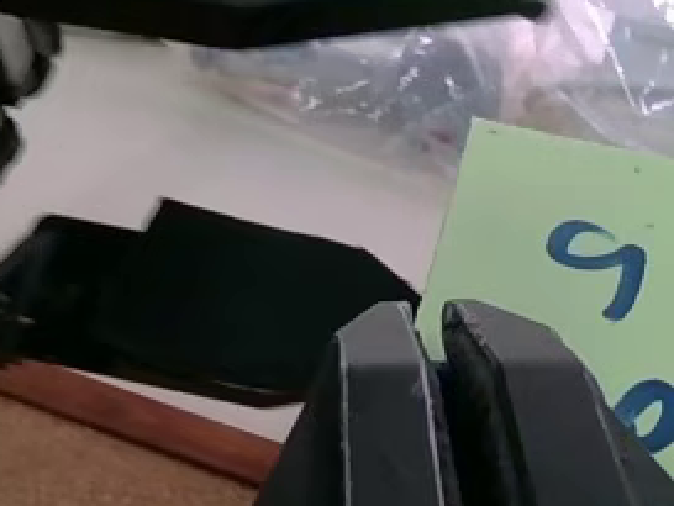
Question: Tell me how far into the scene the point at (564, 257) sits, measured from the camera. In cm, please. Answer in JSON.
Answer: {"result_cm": 13.7}

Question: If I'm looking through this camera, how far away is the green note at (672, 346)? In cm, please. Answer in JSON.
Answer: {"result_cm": 12.7}

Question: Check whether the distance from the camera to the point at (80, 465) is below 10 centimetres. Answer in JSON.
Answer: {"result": false}

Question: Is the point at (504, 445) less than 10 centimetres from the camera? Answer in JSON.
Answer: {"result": true}

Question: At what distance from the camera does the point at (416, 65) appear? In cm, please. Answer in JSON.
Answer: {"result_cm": 48.4}

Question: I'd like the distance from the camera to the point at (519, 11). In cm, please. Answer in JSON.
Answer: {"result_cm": 10.3}

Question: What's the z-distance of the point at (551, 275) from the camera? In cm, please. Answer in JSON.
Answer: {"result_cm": 13.5}

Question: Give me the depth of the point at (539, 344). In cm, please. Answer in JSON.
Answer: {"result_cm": 8.2}

